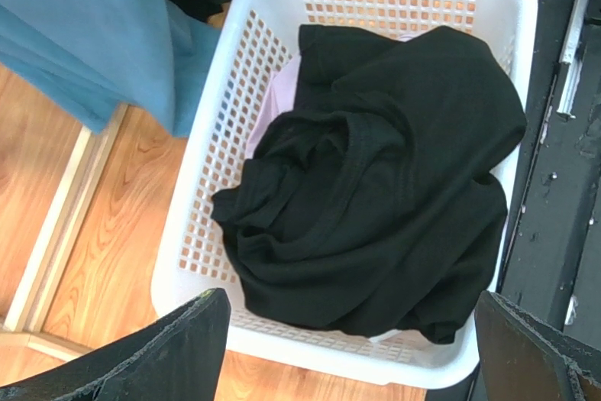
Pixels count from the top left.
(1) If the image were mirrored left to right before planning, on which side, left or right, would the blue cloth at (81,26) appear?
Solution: right
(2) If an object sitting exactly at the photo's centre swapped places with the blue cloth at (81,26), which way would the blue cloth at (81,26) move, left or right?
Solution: right
